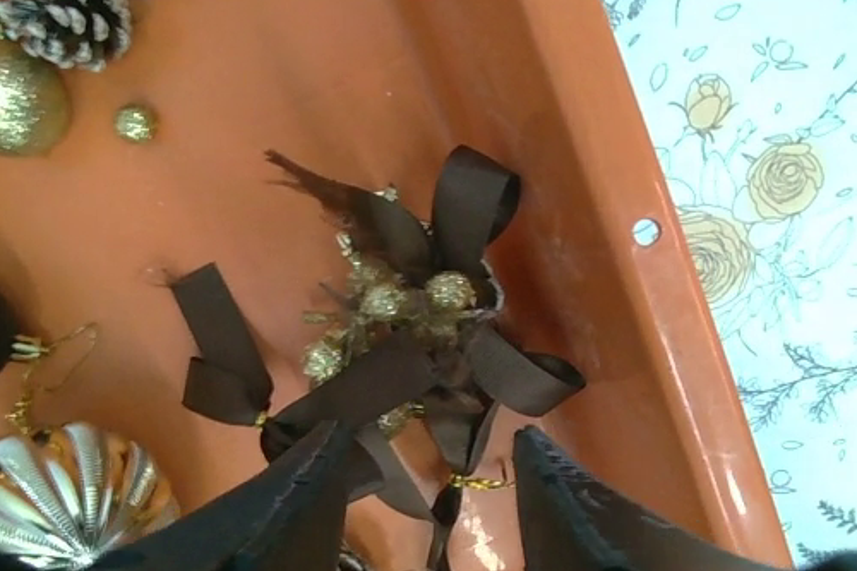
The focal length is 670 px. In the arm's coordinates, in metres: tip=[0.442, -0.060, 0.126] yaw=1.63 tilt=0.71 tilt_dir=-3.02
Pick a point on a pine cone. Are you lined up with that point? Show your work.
Pine cone: pixel (67, 2)
Where the gripper would land if it went straight down: (438, 397)
Offset right in the image ≈ -0.119 m
Offset up in the image ≈ 0.116 m
Image right, in the arm's axes = (cos(yaw), sin(yaw)) = (cos(1.63), sin(1.63)) = (-0.059, 0.998)
Image up, in the arm's axes = (-sin(yaw), cos(yaw)) = (-0.998, -0.059)
Move = offset right × image right + offset up × image up = -0.119 × (-0.059, 0.998) + 0.116 × (-0.998, -0.059) = (-0.109, -0.126) m
New position = tip + move = (0.442, -0.060) + (-0.109, -0.126) = (0.333, -0.186) m
Length of the move = √((-0.109)² + (-0.126)²) = 0.167 m
Lined up (within 0.02 m)? 0.167 ≥ 0.02, so no
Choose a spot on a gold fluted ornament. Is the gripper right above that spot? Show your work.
Gold fluted ornament: pixel (50, 484)
Where the gripper would land if it went straight down: (438, 397)
Offset right in the image ≈ -0.122 m
Offset up in the image ≈ -0.033 m
Image right, in the arm's axes = (cos(yaw), sin(yaw)) = (cos(1.63), sin(1.63)) = (-0.059, 0.998)
Image up, in the arm's axes = (-sin(yaw), cos(yaw)) = (-0.998, -0.059)
Move = offset right × image right + offset up × image up = -0.122 × (-0.059, 0.998) + (-0.033) × (-0.998, -0.059) = (0.040, -0.120) m
New position = tip + move = (0.442, -0.060) + (0.040, -0.120) = (0.482, -0.180) m
Length of the move = √(0.040² + (-0.120)²) = 0.126 m
Lined up (within 0.02 m)? 0.126 ≥ 0.02, so no
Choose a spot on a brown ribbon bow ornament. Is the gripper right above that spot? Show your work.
Brown ribbon bow ornament: pixel (420, 311)
Where the gripper would land if it went straight down: (438, 397)
Offset right in the image ≈ -0.006 m
Offset up in the image ≈ 0.024 m
Image right, in the arm's axes = (cos(yaw), sin(yaw)) = (cos(1.63), sin(1.63)) = (-0.059, 0.998)
Image up, in the arm's axes = (-sin(yaw), cos(yaw)) = (-0.998, -0.059)
Move = offset right × image right + offset up × image up = -0.006 × (-0.059, 0.998) + 0.024 × (-0.998, -0.059) = (-0.024, -0.007) m
New position = tip + move = (0.442, -0.060) + (-0.024, -0.007) = (0.418, -0.067) m
Length of the move = √((-0.024)² + (-0.007)²) = 0.025 m
Lined up (within 0.02 m)? 0.025 ≥ 0.02, so no
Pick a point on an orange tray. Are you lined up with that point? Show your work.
Orange tray: pixel (607, 189)
Where the gripper would land if it went straight down: (438, 397)
Offset right in the image ≈ 0.037 m
Offset up in the image ≈ 0.055 m
Image right, in the arm's axes = (cos(yaw), sin(yaw)) = (cos(1.63), sin(1.63)) = (-0.059, 0.998)
Image up, in the arm's axes = (-sin(yaw), cos(yaw)) = (-0.998, -0.059)
Move = offset right × image right + offset up × image up = 0.037 × (-0.059, 0.998) + 0.055 × (-0.998, -0.059) = (-0.057, 0.034) m
New position = tip + move = (0.442, -0.060) + (-0.057, 0.034) = (0.385, -0.026) m
Length of the move = √((-0.057)² + 0.034²) = 0.066 m
Lined up (within 0.02 m)? 0.066 ≥ 0.02, so no
